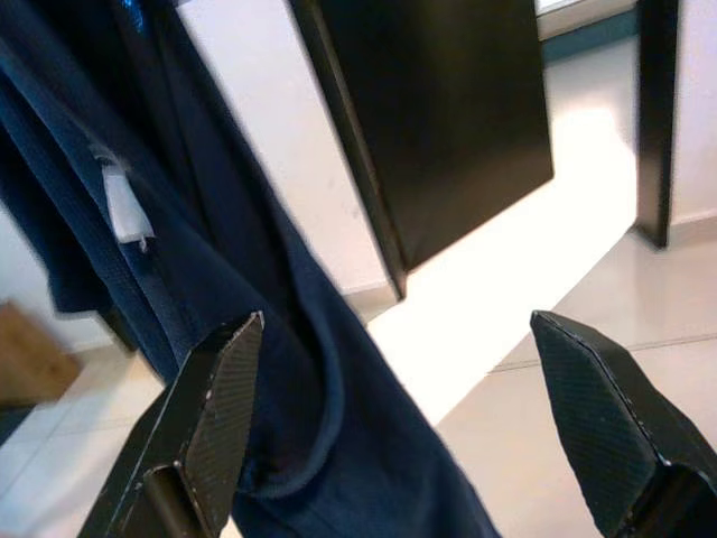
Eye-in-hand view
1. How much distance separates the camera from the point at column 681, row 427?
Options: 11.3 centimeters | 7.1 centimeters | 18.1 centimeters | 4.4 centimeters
7.1 centimeters
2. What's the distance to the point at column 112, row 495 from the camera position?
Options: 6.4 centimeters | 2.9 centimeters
6.4 centimeters
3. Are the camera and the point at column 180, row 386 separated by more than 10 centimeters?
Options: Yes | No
No
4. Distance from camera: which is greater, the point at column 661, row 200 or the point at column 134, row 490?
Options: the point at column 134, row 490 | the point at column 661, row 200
the point at column 661, row 200
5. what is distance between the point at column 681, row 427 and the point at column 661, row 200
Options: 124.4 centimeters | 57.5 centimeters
124.4 centimeters
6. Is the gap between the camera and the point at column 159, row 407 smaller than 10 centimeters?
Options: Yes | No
Yes
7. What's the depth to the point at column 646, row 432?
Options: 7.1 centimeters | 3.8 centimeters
7.1 centimeters
